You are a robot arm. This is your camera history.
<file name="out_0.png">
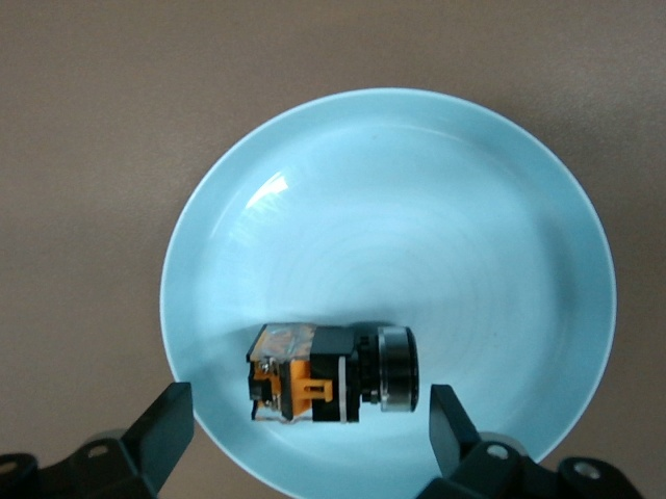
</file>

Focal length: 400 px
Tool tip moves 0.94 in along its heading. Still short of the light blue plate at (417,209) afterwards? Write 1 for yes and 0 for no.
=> 0
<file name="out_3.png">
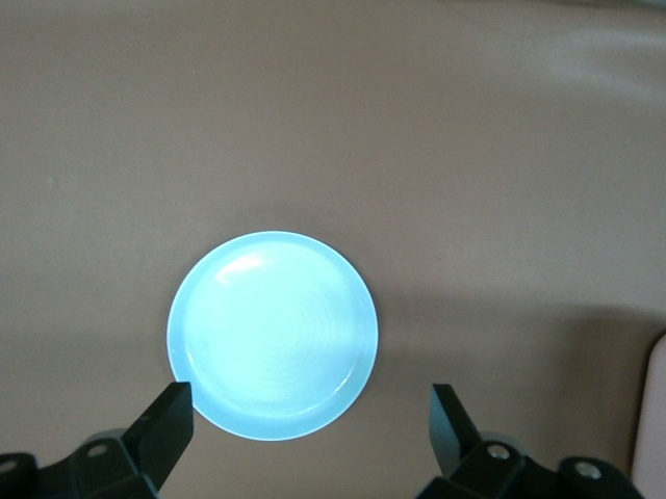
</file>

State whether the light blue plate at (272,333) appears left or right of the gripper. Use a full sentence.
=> Horizontally, the light blue plate at (272,333) is offset from the gripper to the left.
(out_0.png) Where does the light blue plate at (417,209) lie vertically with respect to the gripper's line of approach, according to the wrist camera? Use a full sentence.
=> In the gripper frame, the vertical correction needed to align with the light blue plate at (417,209) is 3.2 in up.
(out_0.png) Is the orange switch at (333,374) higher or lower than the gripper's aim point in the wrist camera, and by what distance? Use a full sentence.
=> Relative to where the jaws point in the wrist view, the orange switch at (333,374) is 0.7 in up.
